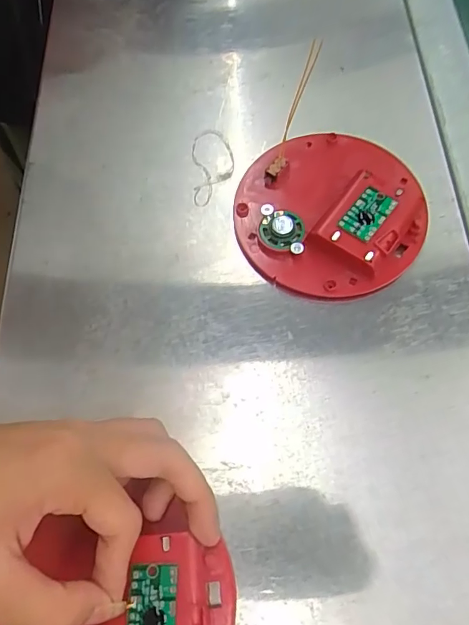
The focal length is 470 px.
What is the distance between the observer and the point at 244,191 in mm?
321

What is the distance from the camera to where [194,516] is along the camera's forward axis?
22.5cm

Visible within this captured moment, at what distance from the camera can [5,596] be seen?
0.588 feet

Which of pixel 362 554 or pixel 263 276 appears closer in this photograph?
pixel 362 554

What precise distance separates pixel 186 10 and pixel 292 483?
381mm

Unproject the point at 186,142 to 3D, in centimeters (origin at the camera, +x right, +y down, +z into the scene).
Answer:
(-3.5, -12.4, 34.4)

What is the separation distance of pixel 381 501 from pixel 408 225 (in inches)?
6.38

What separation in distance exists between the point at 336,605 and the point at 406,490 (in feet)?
0.221

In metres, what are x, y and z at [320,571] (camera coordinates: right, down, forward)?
(0.043, 0.130, 0.237)

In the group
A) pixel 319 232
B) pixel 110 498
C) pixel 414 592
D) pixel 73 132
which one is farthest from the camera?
pixel 73 132

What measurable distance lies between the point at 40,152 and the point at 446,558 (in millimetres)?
367

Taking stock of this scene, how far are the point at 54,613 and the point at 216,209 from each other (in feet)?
0.796

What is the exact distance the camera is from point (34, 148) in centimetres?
35.2

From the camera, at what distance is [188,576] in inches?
8.68

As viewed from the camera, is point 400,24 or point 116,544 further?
point 400,24

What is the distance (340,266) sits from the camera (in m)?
0.286

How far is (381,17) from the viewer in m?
0.416

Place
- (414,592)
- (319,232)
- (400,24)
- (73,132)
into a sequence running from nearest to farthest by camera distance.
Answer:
(414,592) → (319,232) → (73,132) → (400,24)

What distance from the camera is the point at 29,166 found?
1.160ft

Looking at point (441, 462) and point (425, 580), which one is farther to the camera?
point (441, 462)

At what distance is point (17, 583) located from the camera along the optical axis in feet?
0.596

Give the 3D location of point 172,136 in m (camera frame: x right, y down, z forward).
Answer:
(-0.046, -0.131, 0.350)

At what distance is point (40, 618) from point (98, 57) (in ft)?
1.306
